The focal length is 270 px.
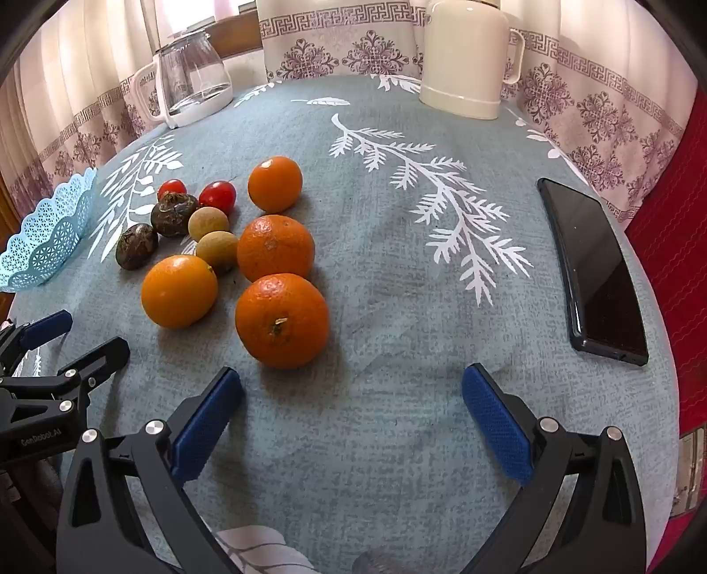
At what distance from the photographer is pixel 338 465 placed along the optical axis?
8.8cm

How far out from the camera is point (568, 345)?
109mm

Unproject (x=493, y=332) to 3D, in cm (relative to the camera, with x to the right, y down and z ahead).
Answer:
(6.8, 2.0, 11.8)

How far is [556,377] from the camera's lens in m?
0.100

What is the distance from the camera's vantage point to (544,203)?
17.4cm

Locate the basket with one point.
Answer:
(44, 234)

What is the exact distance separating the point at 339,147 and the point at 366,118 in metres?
0.080

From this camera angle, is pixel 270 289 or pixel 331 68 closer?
pixel 270 289

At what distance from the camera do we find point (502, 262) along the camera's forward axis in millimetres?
143

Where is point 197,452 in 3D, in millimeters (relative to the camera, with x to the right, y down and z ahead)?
(-49, 51, 64)

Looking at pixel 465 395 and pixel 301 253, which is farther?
pixel 301 253

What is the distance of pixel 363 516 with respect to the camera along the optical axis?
7.4 cm

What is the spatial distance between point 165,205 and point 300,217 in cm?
10.7

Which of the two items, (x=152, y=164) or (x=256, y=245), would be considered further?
(x=152, y=164)

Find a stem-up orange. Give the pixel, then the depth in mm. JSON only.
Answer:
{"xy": [282, 320], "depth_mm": 95}

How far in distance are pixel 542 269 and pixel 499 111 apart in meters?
0.338

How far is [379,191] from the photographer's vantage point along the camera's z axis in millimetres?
183

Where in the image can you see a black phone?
(594, 270)

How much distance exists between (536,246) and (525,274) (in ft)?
0.105

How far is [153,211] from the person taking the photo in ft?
0.532
